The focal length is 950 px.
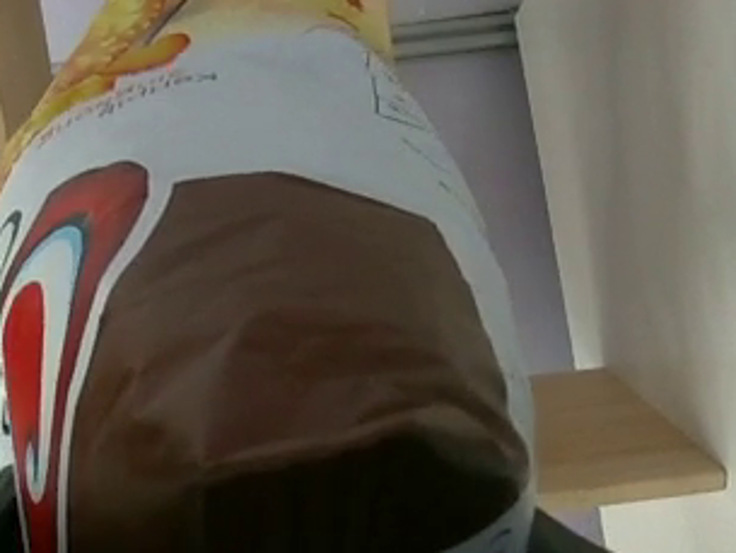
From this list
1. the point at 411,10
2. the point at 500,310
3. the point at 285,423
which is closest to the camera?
the point at 285,423

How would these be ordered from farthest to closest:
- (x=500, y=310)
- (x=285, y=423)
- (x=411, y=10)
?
(x=411, y=10), (x=500, y=310), (x=285, y=423)

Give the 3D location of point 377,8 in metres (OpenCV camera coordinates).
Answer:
(0.004, -0.141, 0.518)

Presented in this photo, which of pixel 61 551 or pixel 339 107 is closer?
pixel 61 551

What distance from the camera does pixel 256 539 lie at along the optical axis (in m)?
0.08

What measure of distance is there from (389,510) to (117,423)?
0.086 ft

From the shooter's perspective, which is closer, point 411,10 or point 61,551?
point 61,551

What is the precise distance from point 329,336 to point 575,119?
30.75 inches

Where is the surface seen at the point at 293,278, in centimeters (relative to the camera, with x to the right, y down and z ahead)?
(-0.7, 0.0, 9.1)

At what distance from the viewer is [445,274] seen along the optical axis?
0.10 metres

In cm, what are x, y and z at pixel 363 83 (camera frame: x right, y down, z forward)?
(-0.1, -2.4, 12.3)

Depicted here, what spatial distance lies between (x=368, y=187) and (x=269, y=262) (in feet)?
0.06

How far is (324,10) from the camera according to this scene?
0.460 feet

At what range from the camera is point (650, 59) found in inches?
27.07

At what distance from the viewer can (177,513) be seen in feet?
0.26

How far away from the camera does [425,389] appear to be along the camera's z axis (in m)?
0.08

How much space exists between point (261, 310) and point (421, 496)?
0.02 m

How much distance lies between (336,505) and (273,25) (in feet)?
0.25

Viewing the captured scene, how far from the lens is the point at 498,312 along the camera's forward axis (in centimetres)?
10.1

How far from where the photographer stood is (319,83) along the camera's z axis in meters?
0.12

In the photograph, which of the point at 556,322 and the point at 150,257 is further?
the point at 556,322

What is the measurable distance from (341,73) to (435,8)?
2.787 ft

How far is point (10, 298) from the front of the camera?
113 mm
